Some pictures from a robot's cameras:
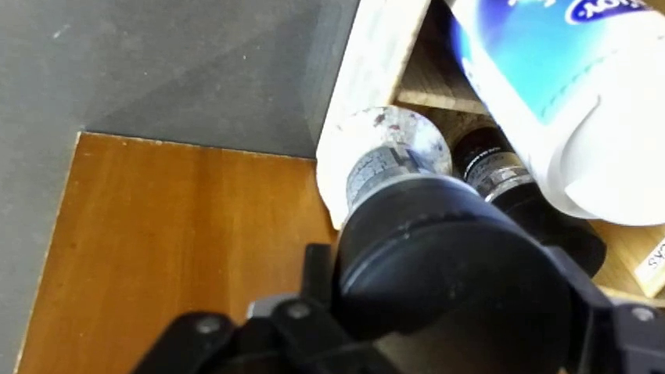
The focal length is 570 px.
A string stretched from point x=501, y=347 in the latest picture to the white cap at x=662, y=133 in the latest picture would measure 0.119 m.
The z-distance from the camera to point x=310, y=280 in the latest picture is 0.138 m.
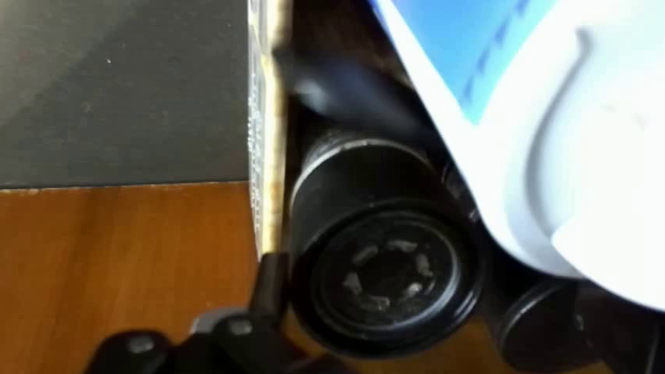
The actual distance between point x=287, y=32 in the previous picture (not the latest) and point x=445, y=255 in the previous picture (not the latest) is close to 0.277 m.
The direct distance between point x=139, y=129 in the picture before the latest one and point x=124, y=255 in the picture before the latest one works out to 0.117 m.
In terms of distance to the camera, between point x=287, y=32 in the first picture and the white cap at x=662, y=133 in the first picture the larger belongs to point x=287, y=32 in the first picture.
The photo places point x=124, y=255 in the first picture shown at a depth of 0.314 m.
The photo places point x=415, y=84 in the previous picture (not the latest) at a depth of 0.325 m.
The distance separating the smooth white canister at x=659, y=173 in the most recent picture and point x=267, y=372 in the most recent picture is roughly 0.071 m.
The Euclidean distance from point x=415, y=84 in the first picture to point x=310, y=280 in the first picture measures 0.210 m.
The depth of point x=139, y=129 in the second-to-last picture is 0.399 m.
